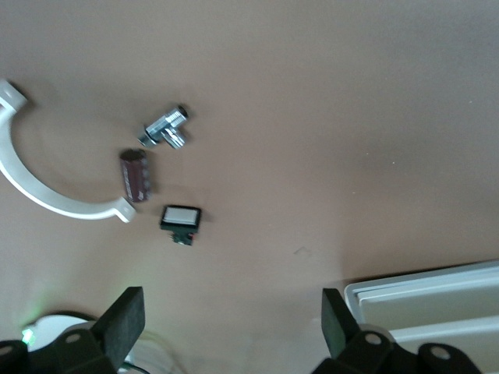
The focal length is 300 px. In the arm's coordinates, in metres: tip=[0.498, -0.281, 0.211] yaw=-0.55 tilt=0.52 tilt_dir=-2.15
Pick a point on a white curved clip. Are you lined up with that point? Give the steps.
White curved clip: pixel (14, 171)
Spot straight below the gripper: (244, 136)
Offset right in the image ≈ -0.280 m
Offset up in the image ≈ -0.039 m
Image right, in the arm's axes = (cos(yaw), sin(yaw)) = (cos(-0.55), sin(-0.55)) = (0.853, -0.523)
Image up, in the arm's axes = (-sin(yaw), cos(yaw)) = (0.523, 0.853)
Move = offset right · image right + offset up · image up = -0.280 · (0.853, -0.523) + (-0.039) · (0.523, 0.853) = (-0.259, 0.113) m
Goal = tip + move = (0.498, -0.281) + (-0.259, 0.113) = (0.239, -0.168) m
Length of the move = √((-0.259)² + 0.113²) = 0.283 m
Lined up (within 0.02 m)? 0.283 ≥ 0.02, so no
